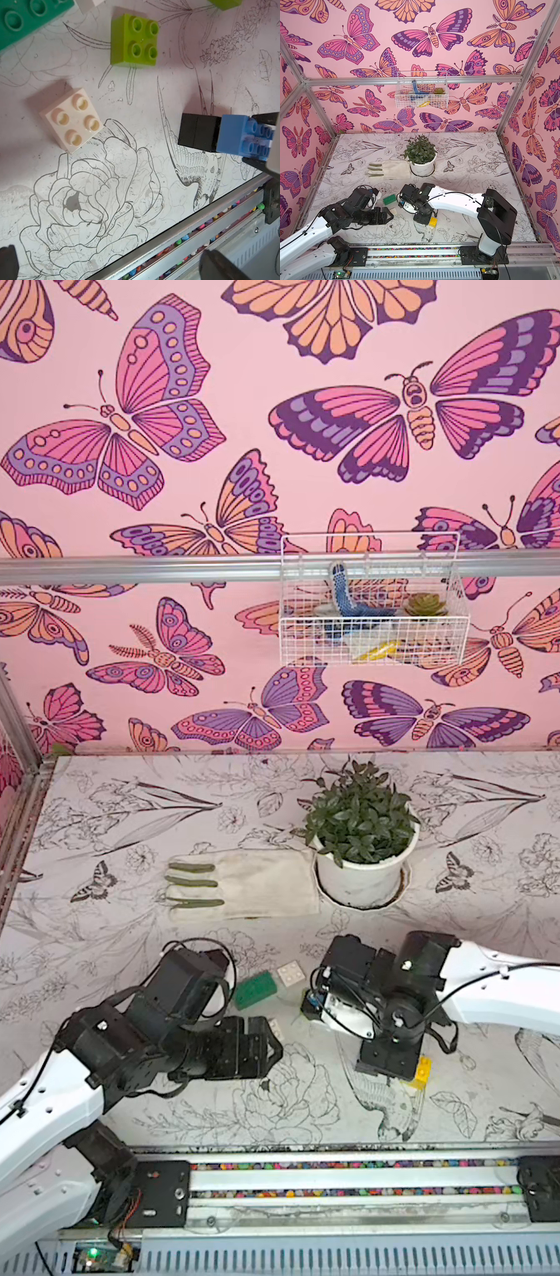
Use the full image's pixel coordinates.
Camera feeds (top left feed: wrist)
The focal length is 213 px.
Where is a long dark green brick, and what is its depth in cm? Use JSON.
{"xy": [7, 4], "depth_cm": 11.4}
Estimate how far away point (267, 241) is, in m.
0.38
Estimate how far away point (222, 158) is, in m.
0.27
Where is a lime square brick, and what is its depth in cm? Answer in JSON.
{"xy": [134, 39], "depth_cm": 15.7}
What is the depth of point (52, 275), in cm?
17.5
